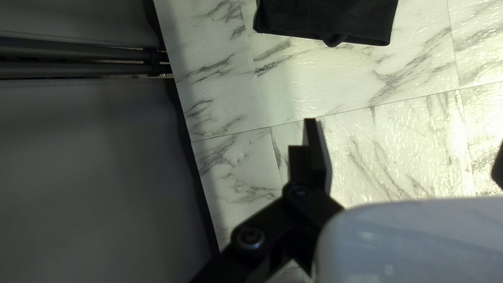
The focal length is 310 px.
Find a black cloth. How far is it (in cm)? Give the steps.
Location: (331, 5)
Edges: (258, 7), (395, 7)
Size in the image = 395 − 258 = 137 px
Real size ≈ 21.4 cm
Depth = focal length × real size ÷ size in the image = 310 × 21.4 ÷ 137 = 48.4 cm
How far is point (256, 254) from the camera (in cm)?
8.9
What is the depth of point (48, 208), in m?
0.349
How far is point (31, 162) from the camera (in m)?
0.341
